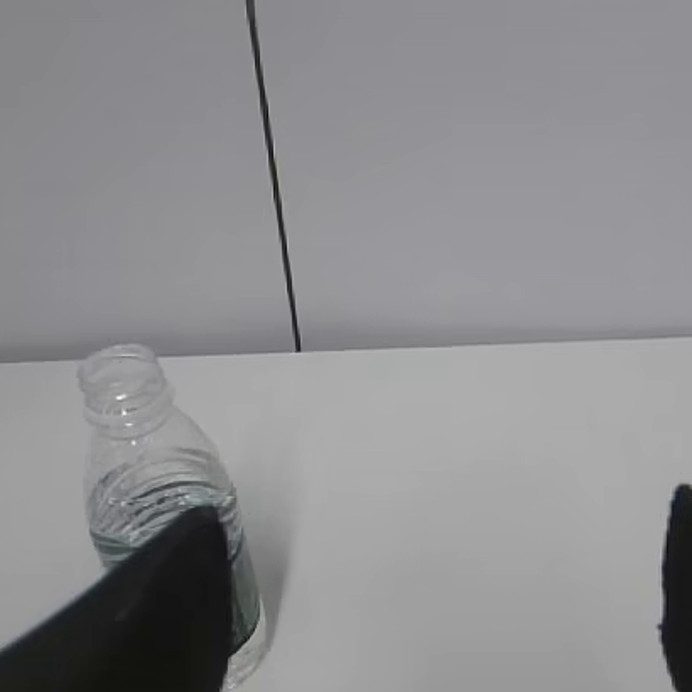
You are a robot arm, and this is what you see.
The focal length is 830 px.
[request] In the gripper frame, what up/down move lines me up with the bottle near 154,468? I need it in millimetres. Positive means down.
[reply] 100
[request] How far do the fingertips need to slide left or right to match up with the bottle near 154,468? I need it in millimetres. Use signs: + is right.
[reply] -115
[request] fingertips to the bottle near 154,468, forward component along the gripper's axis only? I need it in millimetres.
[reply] 194
